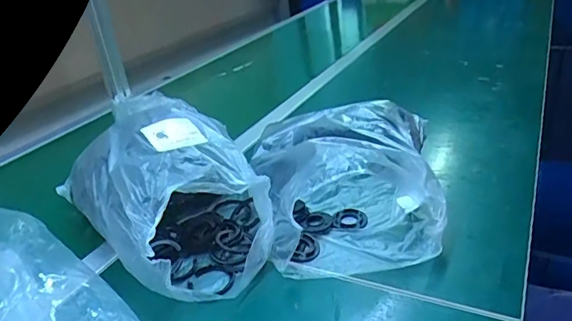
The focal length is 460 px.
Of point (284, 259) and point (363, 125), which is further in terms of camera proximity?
point (363, 125)

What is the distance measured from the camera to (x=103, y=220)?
531 millimetres

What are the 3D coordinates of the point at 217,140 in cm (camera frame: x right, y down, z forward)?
(-8.5, -2.5, 58.1)

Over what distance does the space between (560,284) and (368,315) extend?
1.871 feet

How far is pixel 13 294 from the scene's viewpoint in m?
0.43

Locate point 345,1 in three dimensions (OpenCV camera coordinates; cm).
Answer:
(30.0, -80.2, 234.1)

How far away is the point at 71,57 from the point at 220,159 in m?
1.35

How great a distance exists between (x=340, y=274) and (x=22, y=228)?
0.37 metres

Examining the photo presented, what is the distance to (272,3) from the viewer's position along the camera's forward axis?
2.25m

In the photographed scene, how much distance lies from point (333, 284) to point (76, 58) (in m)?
1.49

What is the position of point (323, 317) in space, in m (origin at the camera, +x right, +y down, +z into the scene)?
(0.037, 0.153, 0.453)

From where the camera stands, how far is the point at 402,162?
0.54 metres

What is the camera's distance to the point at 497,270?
51.3 cm

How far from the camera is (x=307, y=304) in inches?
18.45

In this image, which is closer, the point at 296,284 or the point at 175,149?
the point at 296,284

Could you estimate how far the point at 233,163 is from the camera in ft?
1.82

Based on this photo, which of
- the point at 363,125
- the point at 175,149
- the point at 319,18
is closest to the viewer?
the point at 175,149

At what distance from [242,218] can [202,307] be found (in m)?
0.15

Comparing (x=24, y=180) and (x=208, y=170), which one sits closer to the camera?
(x=208, y=170)

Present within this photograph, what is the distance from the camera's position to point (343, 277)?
0.50m

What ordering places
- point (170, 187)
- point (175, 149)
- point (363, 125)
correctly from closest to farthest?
1. point (170, 187)
2. point (175, 149)
3. point (363, 125)

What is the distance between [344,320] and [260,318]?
0.08m

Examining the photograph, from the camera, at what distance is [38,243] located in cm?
53.6
